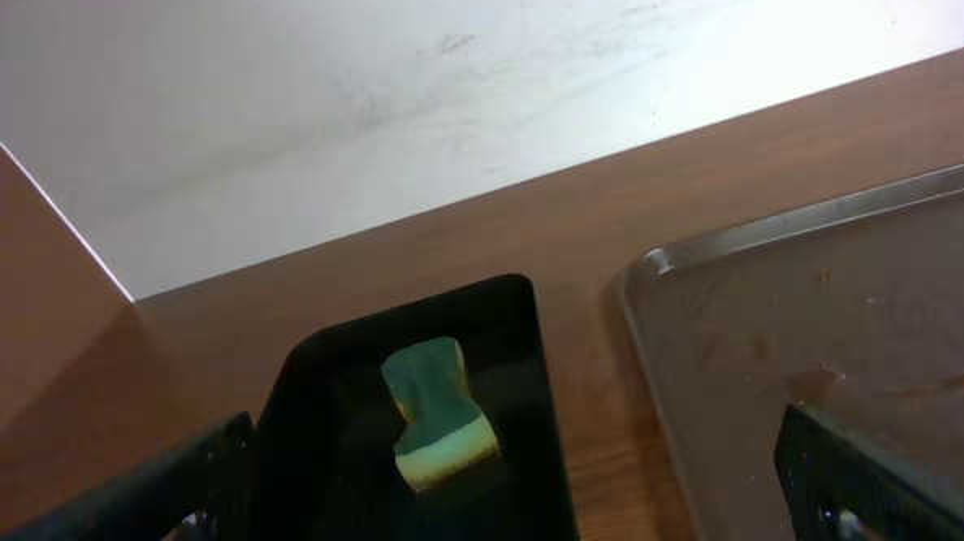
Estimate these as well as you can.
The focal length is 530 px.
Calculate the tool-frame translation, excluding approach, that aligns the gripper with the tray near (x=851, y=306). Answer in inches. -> 7.5 in to the right, then 3.6 in down
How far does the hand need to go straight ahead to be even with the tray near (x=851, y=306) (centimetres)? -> 18.8 cm
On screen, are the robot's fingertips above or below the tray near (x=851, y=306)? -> below
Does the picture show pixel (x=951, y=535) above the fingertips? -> no
